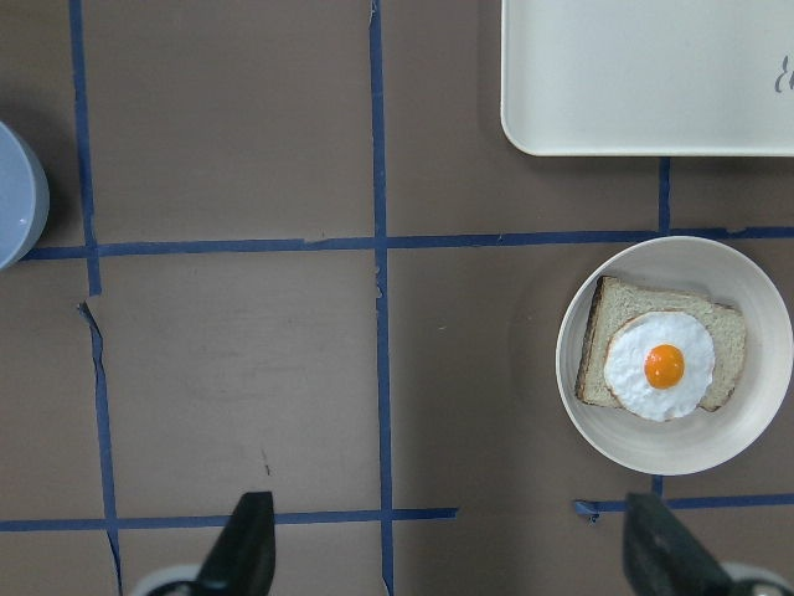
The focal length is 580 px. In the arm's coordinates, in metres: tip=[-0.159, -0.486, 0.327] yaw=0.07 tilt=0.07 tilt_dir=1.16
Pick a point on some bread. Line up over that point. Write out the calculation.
Bread: at (618, 301)
Where the gripper would land: (405, 348)
Error right in the picture ≈ 0.174 m
Error up in the picture ≈ 0.038 m
Picture right, in the arm's axes = (cos(yaw), sin(yaw)) = (cos(0.07), sin(0.07)) = (0.998, 0.070)
Picture up, in the arm's axes = (-sin(yaw), cos(yaw)) = (-0.070, 0.998)
Move = error right × picture right + error up × picture up = 0.174 × (0.998, 0.070) + 0.038 × (-0.070, 0.998) = (0.171, 0.050) m
Goal = tip + move = (-0.159, -0.486) + (0.171, 0.050) = (0.012, -0.436) m
Length of the move = √(0.171² + 0.050²) = 0.178 m
Already lined up (within 0.02 m)? 0.178 ≥ 0.02, so no
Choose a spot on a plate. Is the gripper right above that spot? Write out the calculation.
Plate: at (692, 443)
Where the gripper would land: (405, 348)
Error right in the picture ≈ 0.245 m
Error up in the picture ≈ -0.086 m
Picture right, in the arm's axes = (cos(yaw), sin(yaw)) = (cos(0.07), sin(0.07)) = (0.998, 0.070)
Picture up, in the arm's axes = (-sin(yaw), cos(yaw)) = (-0.070, 0.998)
Move = error right × picture right + error up × picture up = 0.245 × (0.998, 0.070) + (-0.086) × (-0.070, 0.998) = (0.251, -0.069) m
Goal = tip + move = (-0.159, -0.486) + (0.251, -0.069) = (0.092, -0.555) m
Length of the move = √(0.251² + (-0.069)²) = 0.260 m
Lined up (within 0.02 m)? 0.260 ≥ 0.02, so no
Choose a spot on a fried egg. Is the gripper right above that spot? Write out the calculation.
Fried egg: at (660, 356)
Where the gripper would land: (405, 348)
Error right in the picture ≈ 0.205 m
Error up in the picture ≈ -0.007 m
Picture right, in the arm's axes = (cos(yaw), sin(yaw)) = (cos(0.07), sin(0.07)) = (0.998, 0.070)
Picture up, in the arm's axes = (-sin(yaw), cos(yaw)) = (-0.070, 0.998)
Move = error right × picture right + error up × picture up = 0.205 × (0.998, 0.070) + (-0.007) × (-0.070, 0.998) = (0.205, 0.007) m
Goal = tip + move = (-0.159, -0.486) + (0.205, 0.007) = (0.046, -0.479) m
Length of the move = √(0.205² + 0.007²) = 0.205 m
Lined up (within 0.02 m)? 0.205 ≥ 0.02, so no
